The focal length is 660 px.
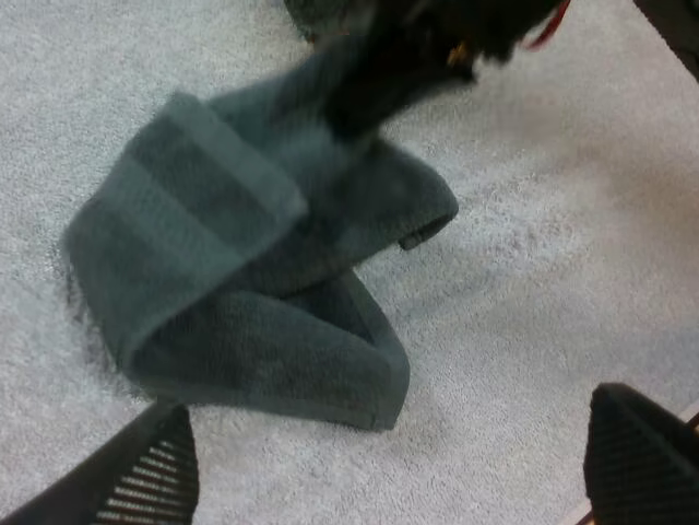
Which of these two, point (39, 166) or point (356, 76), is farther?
point (39, 166)

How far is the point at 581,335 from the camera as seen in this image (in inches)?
17.95

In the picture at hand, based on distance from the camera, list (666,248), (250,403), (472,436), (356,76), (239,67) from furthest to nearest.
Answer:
(666,248)
(239,67)
(472,436)
(250,403)
(356,76)

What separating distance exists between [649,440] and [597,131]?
20.27 inches

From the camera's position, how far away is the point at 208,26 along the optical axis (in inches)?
17.62

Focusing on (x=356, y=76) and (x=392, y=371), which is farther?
(x=392, y=371)

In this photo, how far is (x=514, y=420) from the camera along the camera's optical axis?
40.7 centimetres

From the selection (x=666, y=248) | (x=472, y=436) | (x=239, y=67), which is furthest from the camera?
(x=666, y=248)

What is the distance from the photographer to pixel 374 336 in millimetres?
385

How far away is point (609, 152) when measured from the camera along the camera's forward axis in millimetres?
551

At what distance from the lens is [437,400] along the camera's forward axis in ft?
1.29

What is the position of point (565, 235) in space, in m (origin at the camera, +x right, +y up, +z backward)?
(0.147, 0.029, -0.491)

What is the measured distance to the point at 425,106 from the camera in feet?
1.62

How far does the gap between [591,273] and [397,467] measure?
0.22 m

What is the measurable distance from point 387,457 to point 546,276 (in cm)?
18.3

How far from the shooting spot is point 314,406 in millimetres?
356

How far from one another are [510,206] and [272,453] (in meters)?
0.25

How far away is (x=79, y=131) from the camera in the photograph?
380mm

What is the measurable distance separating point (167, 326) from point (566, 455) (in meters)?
0.25

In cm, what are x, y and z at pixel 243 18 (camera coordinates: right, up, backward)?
(-8.4, 17.7, -46.3)

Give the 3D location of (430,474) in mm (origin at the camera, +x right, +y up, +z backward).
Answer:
(37, -111, -371)

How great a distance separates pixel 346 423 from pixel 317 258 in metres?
0.09
